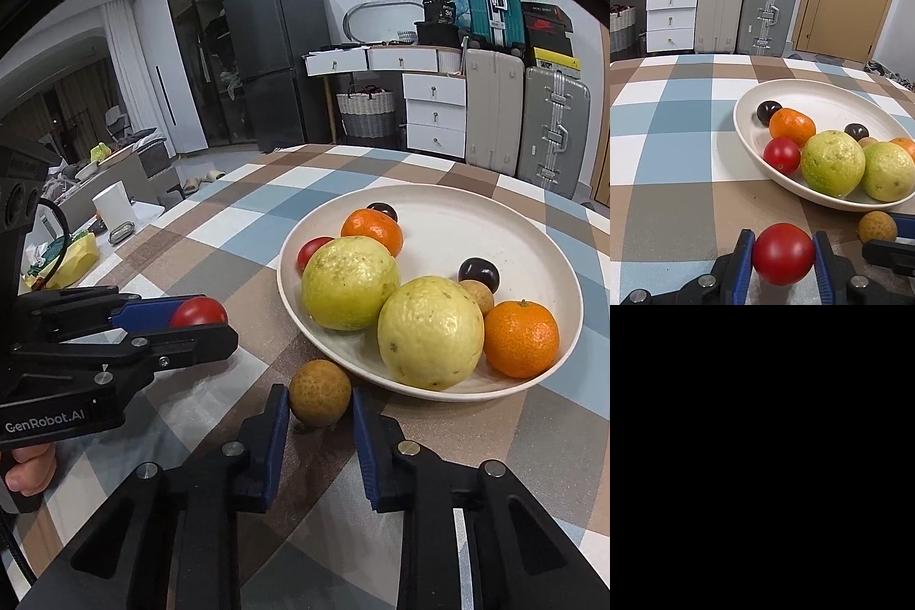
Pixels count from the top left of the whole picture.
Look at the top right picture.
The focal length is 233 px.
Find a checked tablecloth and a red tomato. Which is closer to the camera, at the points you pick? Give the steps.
Checked tablecloth: pixel (638, 151), depth ≈ 17.8 cm
Red tomato: pixel (783, 259), depth ≈ 10.2 cm
Compare the depths: 10.2 < 17.8
Answer: red tomato
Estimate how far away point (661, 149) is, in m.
0.185
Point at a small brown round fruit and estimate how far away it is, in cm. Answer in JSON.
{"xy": [876, 227], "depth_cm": 14.3}
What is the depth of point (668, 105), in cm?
23.3
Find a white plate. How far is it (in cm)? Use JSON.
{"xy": [827, 88], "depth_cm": 28.2}
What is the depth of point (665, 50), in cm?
123.8
